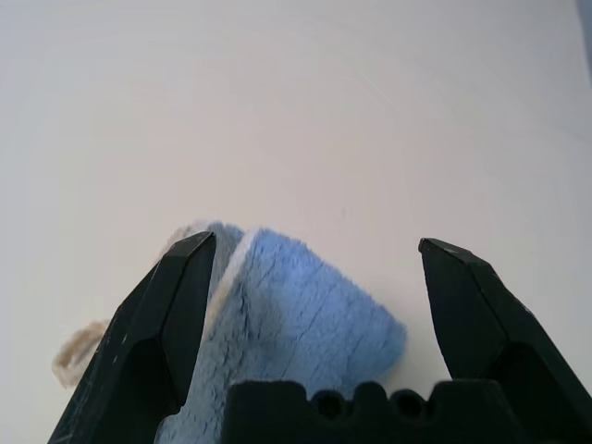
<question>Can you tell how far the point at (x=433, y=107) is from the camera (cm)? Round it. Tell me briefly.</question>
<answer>Estimated at 34 cm.</answer>
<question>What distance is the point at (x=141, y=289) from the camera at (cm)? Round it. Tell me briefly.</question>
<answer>It's about 9 cm away.</answer>
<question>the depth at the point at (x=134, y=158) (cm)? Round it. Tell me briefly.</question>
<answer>Somewhere near 24 cm.</answer>
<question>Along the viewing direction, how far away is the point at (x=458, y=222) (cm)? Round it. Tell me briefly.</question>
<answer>I'd estimate 28 cm.</answer>
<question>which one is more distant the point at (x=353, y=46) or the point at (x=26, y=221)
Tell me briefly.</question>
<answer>The farther one is the point at (x=353, y=46).</answer>
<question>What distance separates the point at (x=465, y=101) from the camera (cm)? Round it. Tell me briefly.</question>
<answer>About 36 cm from the camera.</answer>
